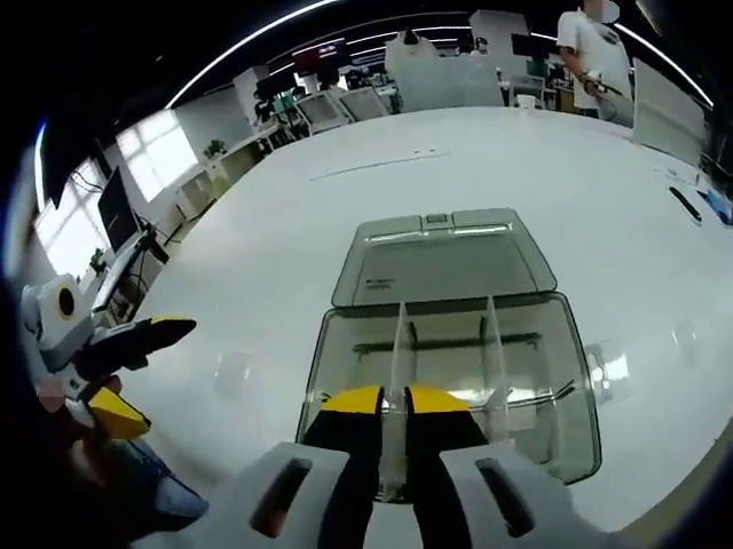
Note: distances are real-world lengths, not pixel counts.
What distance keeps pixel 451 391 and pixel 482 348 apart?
40 millimetres

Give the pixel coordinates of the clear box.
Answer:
(449, 389)

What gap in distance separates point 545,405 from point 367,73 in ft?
18.82

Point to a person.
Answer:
[596, 52]

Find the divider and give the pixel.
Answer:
(395, 383)

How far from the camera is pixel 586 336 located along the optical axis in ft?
0.47

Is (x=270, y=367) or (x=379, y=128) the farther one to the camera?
(x=379, y=128)

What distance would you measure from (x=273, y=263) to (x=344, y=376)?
0.675 feet

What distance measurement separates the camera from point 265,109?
309.3 cm

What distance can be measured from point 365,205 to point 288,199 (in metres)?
0.21

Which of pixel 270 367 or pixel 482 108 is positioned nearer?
pixel 270 367

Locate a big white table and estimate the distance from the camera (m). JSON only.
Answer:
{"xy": [286, 240], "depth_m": 0.336}

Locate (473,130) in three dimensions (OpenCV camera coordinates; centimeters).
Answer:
(23.3, -39.3, 52.0)

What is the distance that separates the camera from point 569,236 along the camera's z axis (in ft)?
0.70

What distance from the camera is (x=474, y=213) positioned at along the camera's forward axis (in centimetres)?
22.9

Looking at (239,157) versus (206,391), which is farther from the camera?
(239,157)

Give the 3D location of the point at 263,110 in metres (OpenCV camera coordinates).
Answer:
(-2.147, -3.012, 3.107)

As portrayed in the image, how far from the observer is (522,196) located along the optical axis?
0.920 feet

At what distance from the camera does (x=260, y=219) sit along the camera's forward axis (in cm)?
42.4

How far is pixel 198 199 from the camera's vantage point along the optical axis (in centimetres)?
331.9

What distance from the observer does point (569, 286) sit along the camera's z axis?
17.6cm
